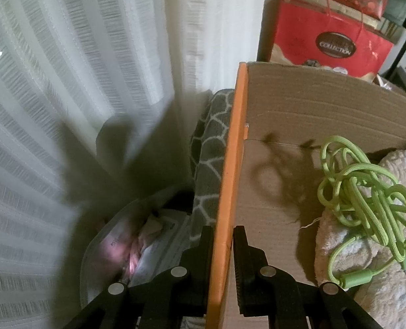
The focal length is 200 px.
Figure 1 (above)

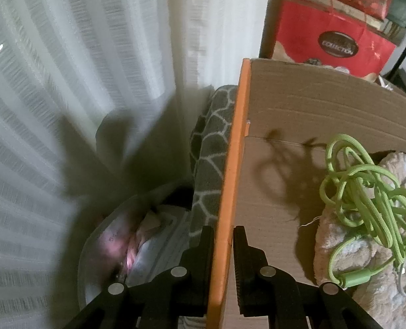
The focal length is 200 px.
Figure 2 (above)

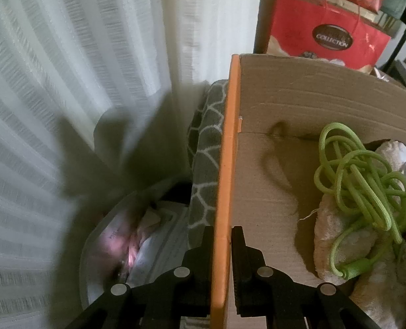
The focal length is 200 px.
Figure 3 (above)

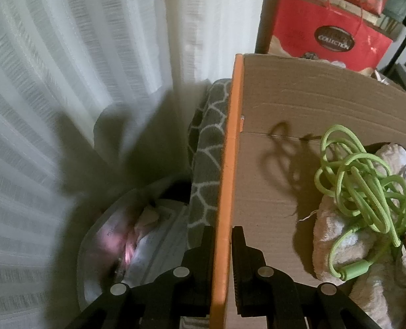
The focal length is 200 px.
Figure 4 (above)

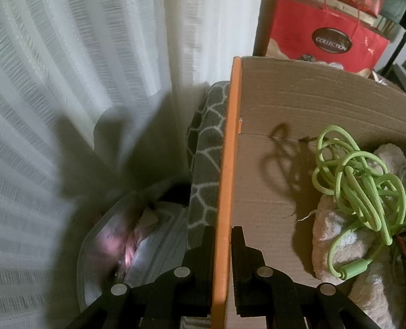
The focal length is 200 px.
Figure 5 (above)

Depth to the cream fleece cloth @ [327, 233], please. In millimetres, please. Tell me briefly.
130 mm, roughly.

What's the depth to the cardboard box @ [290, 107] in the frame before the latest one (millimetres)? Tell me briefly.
Close to 167 mm.

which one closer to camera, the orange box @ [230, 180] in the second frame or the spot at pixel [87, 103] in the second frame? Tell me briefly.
It looks like the orange box @ [230, 180] in the second frame is nearer.

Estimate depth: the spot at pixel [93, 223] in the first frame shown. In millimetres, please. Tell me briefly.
About 312 mm.

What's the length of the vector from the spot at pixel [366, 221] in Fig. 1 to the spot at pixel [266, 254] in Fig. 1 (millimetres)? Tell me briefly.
About 86 mm apart.

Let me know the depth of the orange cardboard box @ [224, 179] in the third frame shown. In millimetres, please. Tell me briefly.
Depth: 84 mm.

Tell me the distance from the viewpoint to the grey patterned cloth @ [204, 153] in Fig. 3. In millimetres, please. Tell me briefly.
The depth is 207 mm.

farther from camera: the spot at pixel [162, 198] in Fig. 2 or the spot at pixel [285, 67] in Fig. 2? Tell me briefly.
My answer is the spot at pixel [162, 198] in Fig. 2.

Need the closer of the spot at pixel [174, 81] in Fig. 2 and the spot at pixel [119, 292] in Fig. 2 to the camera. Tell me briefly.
The spot at pixel [119, 292] in Fig. 2 is nearer.

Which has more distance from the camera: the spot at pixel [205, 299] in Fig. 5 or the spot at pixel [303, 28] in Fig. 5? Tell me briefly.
The spot at pixel [303, 28] in Fig. 5, by depth.

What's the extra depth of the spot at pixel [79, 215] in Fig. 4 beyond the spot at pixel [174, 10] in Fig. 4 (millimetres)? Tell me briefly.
About 132 mm further away.

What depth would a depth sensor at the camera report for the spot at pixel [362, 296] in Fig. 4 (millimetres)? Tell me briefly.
101 mm.

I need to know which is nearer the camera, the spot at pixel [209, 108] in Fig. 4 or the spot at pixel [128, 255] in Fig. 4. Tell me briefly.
The spot at pixel [209, 108] in Fig. 4 is closer to the camera.

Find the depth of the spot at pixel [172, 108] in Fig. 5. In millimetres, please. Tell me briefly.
The spot at pixel [172, 108] in Fig. 5 sits about 291 mm away.

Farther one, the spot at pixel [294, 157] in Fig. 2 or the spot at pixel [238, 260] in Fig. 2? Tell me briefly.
The spot at pixel [294, 157] in Fig. 2 is further away.

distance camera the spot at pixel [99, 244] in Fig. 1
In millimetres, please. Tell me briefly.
Depth: 327 mm.

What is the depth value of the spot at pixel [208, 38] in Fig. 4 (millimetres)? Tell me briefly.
That's 194 mm.

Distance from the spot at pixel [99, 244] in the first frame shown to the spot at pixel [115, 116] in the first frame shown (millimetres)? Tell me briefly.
About 239 mm, straight-line.

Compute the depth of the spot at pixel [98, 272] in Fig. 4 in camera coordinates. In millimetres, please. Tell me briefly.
Around 332 mm.

